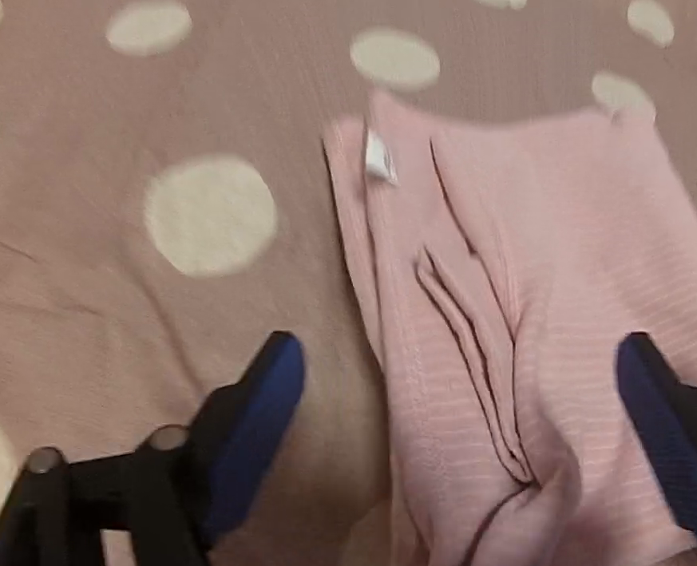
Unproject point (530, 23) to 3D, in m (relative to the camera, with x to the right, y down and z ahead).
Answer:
(0.165, -0.246, 0.394)

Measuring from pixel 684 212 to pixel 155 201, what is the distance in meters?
0.28

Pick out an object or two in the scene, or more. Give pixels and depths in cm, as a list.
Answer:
- polka-dot bedspread [144,25]: 31.5 cm
- pink striped garment [529,327]: 18.3 cm

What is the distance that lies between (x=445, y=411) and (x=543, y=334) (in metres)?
0.05

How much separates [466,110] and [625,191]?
123 mm

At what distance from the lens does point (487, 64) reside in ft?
1.14

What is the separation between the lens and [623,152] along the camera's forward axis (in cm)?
24.1

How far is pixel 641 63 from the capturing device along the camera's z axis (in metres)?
0.39

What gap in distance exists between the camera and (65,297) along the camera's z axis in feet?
0.65

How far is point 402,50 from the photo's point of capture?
1.109 feet

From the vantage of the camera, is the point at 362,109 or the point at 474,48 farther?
the point at 474,48

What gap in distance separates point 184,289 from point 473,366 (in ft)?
0.41

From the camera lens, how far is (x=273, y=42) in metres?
0.32

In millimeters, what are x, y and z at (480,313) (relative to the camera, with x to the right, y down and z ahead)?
(50, 12, 183)

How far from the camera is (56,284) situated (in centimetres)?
19.9

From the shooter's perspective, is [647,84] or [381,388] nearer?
[381,388]

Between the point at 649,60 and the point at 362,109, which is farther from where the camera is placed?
the point at 649,60

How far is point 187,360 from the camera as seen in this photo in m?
0.19
